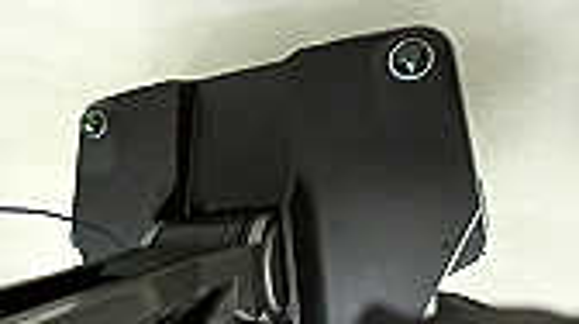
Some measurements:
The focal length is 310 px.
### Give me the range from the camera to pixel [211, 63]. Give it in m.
0.817 m

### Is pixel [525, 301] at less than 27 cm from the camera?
nope

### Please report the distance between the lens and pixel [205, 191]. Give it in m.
0.508 m

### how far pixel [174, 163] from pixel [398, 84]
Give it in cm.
35.8 cm

